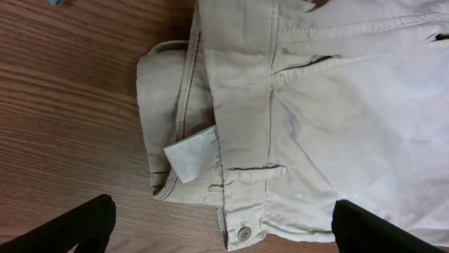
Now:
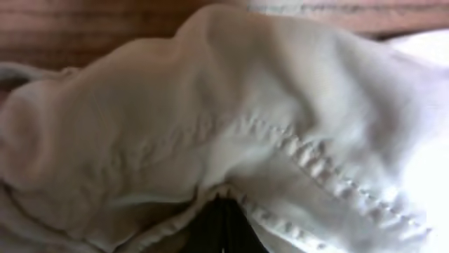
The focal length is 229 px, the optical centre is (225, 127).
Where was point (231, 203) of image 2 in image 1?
on the gripper
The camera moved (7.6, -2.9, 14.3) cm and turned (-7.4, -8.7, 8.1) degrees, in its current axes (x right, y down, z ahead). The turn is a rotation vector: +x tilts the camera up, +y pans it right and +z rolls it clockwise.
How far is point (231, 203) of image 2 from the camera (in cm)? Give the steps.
Match in image 1: it moves with the camera, so can't triangulate
Estimated depth ~ 8.5 cm
